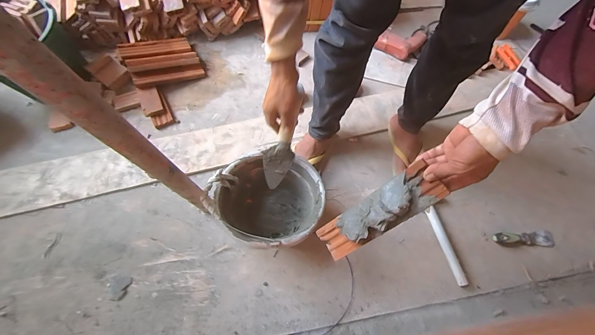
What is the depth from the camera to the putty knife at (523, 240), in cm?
78.5
